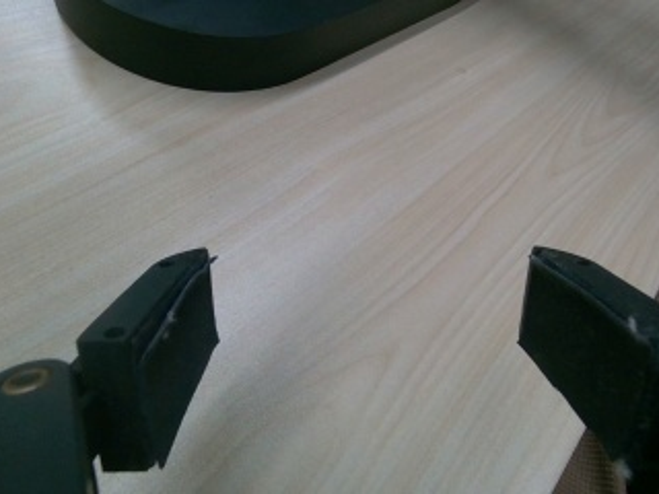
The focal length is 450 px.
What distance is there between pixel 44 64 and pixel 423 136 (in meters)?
0.176

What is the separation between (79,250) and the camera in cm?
15.4

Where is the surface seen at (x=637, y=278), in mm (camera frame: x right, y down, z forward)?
(144, 15, 209)

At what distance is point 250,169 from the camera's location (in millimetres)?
189

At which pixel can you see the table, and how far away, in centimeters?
(353, 194), 19.6 centimeters

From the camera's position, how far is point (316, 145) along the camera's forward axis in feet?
0.675

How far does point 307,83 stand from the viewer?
22.6cm

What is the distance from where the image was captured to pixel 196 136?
192 millimetres

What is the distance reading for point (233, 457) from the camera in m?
0.132

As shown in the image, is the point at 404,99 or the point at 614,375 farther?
the point at 404,99

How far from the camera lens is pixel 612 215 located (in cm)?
22.9

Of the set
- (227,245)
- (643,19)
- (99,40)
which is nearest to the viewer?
(227,245)

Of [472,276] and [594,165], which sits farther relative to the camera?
[594,165]

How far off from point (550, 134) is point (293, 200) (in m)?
0.161

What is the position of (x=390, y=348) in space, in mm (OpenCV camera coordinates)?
(22, 37, 162)

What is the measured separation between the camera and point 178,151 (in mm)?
186

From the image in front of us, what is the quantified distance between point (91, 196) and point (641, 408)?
0.568 feet

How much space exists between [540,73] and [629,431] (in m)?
0.270
